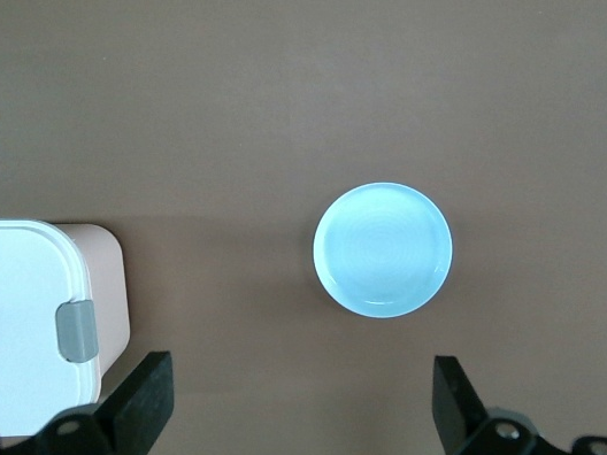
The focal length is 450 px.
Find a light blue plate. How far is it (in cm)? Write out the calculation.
Position in the image: (383, 248)
Edges: (334, 298), (430, 201)
Span in pixels = √((430 - 334)² + (298 - 201)²) = 136 px
True span ≈ 18.4 cm
Depth = focal length · true span / span in pixels = 450 · 18.4 / 136 = 60.9 cm
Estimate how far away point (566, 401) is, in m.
0.636
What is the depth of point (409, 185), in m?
0.605
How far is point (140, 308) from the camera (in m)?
0.629
